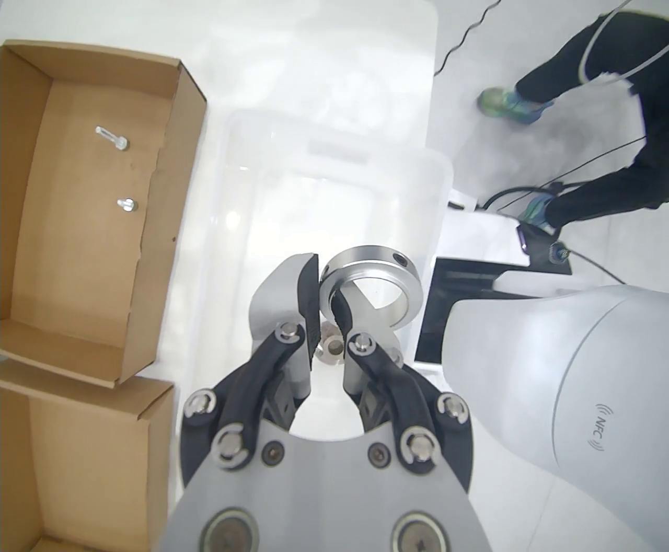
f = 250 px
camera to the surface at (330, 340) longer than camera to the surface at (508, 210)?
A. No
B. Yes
A.
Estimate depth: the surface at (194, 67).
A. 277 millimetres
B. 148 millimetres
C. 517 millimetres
A.
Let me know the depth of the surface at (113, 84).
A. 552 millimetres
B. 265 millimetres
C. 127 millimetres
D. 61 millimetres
B.
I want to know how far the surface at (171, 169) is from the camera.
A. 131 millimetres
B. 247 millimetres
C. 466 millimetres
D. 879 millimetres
B.
